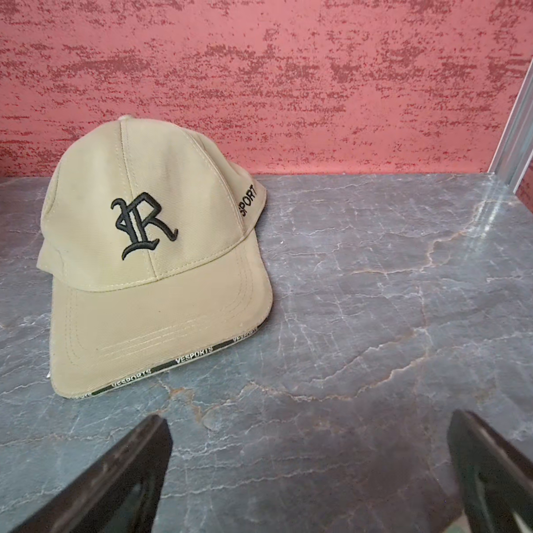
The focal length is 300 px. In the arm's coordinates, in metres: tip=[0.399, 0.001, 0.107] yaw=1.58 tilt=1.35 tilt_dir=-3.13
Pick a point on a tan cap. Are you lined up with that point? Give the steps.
Tan cap: pixel (149, 254)
Going straight down, the gripper lands at: (311, 518)
Gap right in the image: about -0.121 m
Gap up in the image: about 0.135 m
Image right, in the arm's axes = (cos(yaw), sin(yaw)) = (cos(1.58), sin(1.58)) = (-0.009, 1.000)
Image up, in the arm's axes = (-sin(yaw), cos(yaw)) = (-1.000, -0.009)
Move = gap right * image right + gap up * image up = -0.121 * (-0.009, 1.000) + 0.135 * (-1.000, -0.009) = (-0.134, -0.122) m
Target = tip + move = (0.399, 0.001) + (-0.134, -0.122) = (0.265, -0.121) m
Distance to move = sqrt((-0.134)^2 + (-0.122)^2) = 0.181 m
Lined up (within 0.02 m)? 0.181 >= 0.02, so no
